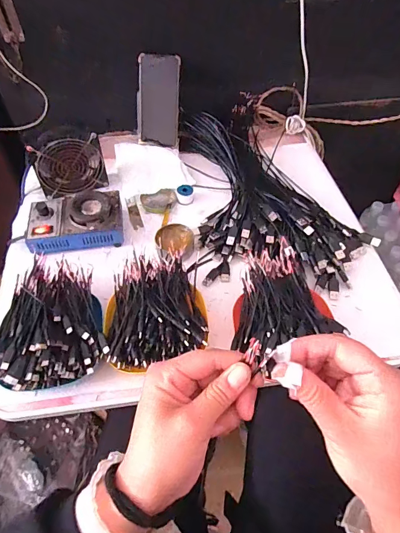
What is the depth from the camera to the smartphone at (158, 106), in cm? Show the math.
Opposite edges: (159, 55), (156, 144)
Actual size across the view ≈ 17.5 cm
Size in pixels = √((159 - 156)² + (144 - 55)²) = 89 px
Focal length ≈ 360 px
Depth = focal length × actual size / size in pixels = 360 × 17.5 / 89 = 70.8 cm
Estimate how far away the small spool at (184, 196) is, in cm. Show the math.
Opposite edges: (184, 184), (184, 205)
Actual size across the view ≈ 3.9 cm
Size in pixels = 205 - 184 = 21 px
Depth = focal length × actual size / size in pixels = 360 × 3.9 / 21 = 66.9 cm
